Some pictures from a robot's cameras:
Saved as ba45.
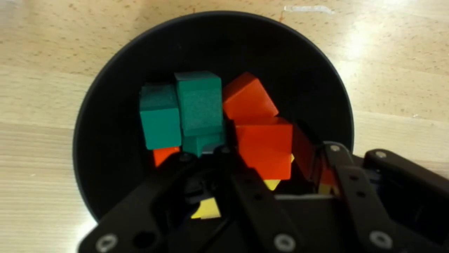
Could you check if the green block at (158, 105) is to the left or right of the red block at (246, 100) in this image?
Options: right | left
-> left
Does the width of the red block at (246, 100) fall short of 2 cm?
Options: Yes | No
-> No
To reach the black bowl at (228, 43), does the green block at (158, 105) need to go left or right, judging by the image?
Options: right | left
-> right
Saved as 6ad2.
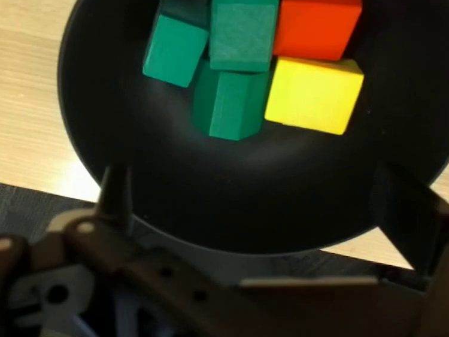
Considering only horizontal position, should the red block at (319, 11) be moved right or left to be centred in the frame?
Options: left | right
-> left
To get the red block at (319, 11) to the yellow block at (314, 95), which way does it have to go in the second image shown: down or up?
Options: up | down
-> down
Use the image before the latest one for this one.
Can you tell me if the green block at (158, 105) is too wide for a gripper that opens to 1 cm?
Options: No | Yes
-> Yes
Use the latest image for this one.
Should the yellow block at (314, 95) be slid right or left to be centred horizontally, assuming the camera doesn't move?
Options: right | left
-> left
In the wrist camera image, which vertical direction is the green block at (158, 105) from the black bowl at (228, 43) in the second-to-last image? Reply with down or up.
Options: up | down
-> down
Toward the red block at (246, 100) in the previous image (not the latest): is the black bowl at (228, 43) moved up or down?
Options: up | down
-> down
